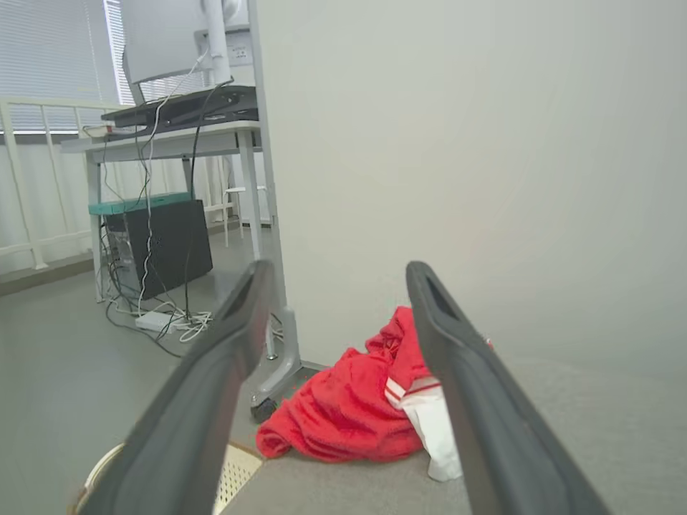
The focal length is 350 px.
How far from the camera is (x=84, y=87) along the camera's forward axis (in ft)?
8.453

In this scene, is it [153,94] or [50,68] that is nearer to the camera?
[153,94]

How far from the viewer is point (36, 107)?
7.824 ft

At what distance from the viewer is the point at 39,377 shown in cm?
143.7

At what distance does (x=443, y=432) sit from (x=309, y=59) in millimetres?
784

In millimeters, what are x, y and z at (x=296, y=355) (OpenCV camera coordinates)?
(-141, 299, 1085)

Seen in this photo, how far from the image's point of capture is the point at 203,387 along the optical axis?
0.069m

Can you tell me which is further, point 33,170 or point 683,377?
point 33,170

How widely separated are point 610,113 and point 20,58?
3295 millimetres

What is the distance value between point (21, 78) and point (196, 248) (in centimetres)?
175.1

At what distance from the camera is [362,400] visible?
0.354 metres

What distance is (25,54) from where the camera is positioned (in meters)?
2.262

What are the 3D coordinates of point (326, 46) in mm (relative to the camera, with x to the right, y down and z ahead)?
(-38, -466, 757)

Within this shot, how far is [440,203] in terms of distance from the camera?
2.441 feet

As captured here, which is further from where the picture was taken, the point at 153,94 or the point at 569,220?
the point at 153,94

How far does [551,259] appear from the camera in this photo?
0.671 metres

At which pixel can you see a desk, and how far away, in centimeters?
[166, 135], 107.4 centimeters

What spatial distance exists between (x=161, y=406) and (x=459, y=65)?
0.750m
